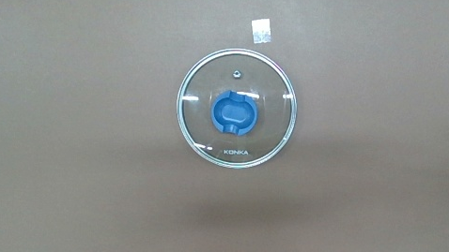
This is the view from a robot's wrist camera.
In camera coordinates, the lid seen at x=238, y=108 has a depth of 19 inches.
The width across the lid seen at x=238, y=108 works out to 7 inches.
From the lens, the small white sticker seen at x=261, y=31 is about 20 inches away.
